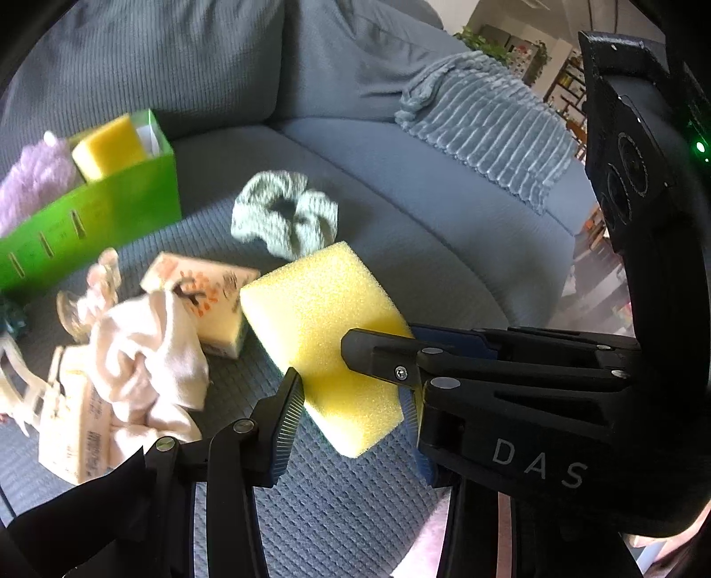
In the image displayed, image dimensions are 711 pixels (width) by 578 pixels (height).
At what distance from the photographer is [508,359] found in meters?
0.10

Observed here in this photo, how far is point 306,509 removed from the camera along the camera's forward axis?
0.11 m

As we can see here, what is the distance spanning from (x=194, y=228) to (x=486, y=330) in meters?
0.23

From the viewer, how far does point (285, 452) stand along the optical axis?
0.254 feet

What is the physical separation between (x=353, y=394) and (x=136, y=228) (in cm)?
21.5

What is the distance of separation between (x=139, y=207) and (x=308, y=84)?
0.42m

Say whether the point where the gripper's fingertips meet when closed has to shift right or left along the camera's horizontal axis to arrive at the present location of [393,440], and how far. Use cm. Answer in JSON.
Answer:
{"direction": "right", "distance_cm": 2.4}

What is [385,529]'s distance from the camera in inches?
4.69

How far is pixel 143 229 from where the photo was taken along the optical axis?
175 millimetres

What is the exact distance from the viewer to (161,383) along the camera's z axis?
9.8 cm

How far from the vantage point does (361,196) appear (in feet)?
1.04

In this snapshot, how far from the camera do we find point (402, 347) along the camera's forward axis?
9.3 centimetres

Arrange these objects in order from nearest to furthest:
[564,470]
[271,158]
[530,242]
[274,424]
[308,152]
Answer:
[564,470] → [274,424] → [271,158] → [308,152] → [530,242]

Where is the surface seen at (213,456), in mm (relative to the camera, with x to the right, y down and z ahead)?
(-39, 41, 60)

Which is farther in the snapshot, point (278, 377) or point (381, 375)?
point (278, 377)

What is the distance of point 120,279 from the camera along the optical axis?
0.484 ft

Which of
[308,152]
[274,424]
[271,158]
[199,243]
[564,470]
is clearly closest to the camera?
[564,470]

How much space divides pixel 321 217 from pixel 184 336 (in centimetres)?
14.2

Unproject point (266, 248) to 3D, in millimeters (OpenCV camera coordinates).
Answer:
(-69, -45, 206)

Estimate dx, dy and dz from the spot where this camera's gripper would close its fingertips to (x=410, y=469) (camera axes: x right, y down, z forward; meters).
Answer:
(0.035, 0.064, 0.013)

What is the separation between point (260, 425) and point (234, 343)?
0.224 feet

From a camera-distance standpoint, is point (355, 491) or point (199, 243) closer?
point (355, 491)

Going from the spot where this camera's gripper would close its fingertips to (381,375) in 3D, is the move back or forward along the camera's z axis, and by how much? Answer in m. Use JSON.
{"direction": "back", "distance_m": 0.034}

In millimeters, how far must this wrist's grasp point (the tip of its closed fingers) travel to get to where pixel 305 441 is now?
47

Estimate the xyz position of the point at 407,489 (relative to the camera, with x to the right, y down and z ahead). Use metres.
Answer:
(0.032, 0.110, 0.136)

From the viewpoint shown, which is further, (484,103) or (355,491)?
(484,103)

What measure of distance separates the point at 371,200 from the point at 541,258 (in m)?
0.32
